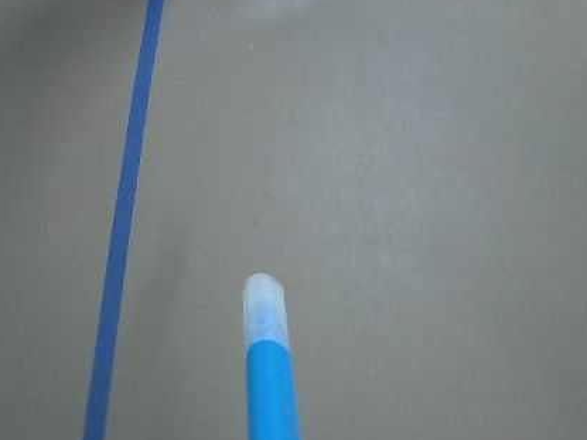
The estimated depth of the point at (468, 62) from the camera is 46.2cm.
Comparing the point at (105, 270) and the point at (487, 87), the smaller distance from the camera belongs to the point at (105, 270).
The point at (238, 338) sits 32.4cm from the camera.
